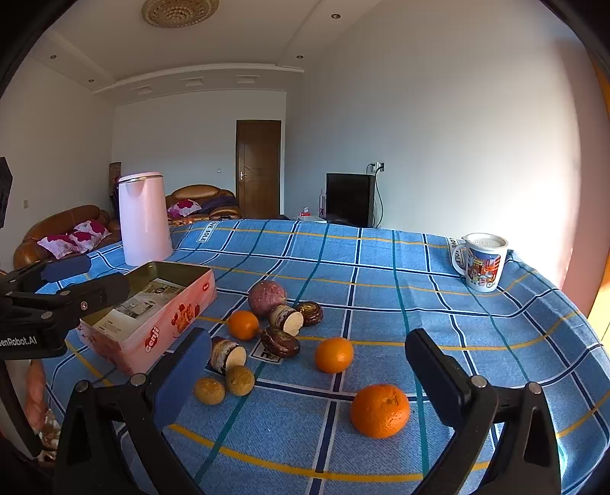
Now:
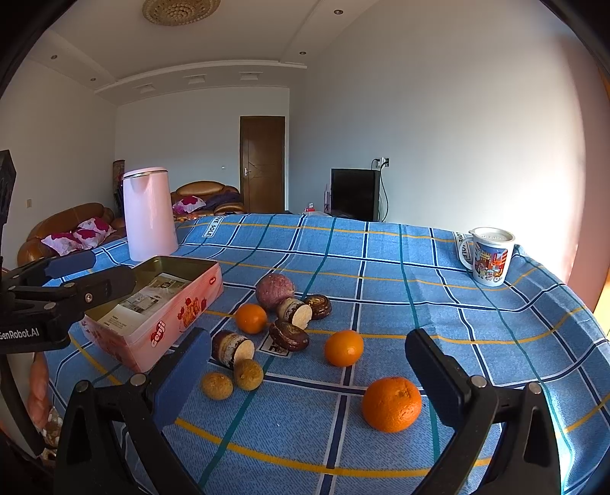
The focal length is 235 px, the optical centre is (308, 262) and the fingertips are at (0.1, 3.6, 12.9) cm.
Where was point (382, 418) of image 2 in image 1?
[370, 424]
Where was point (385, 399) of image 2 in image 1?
[373, 406]
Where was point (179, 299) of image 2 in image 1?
[173, 305]
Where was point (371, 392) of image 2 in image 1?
[360, 398]
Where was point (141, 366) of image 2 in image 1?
[135, 370]
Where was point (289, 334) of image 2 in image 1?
[280, 340]
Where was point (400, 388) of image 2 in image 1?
[388, 396]
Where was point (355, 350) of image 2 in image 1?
[344, 357]
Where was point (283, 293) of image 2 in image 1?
[275, 300]
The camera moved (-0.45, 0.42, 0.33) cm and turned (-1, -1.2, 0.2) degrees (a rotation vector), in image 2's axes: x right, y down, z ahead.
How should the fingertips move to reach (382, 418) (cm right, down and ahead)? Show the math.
Match in image 1: (370, 424)
Lens distortion: too large to triangulate
Depth by eye ≈ 13.1 cm
Right of the camera ≈ 5.2 cm
Down from the camera ≈ 10.9 cm
From the fingertips = (right, down, depth) − fingertips = (5.2, 10.9, 13.1) − (0.1, 3.6, 12.9) = (5.1, 7.3, 0.2) cm
Is that point where the fingertips would close? no
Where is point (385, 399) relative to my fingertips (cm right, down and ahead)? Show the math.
Match in image 1: (373, 406)
Lens distortion: too large to triangulate
Depth by eye ≈ 13.8 cm
Right of the camera ≈ 5.5 cm
Down from the camera ≈ 9.6 cm
From the fingertips = (right, down, depth) − fingertips = (5.5, 9.6, 13.8) − (0.1, 3.6, 12.9) = (5.4, 6.0, 0.9) cm
Is that point where the fingertips would close? no
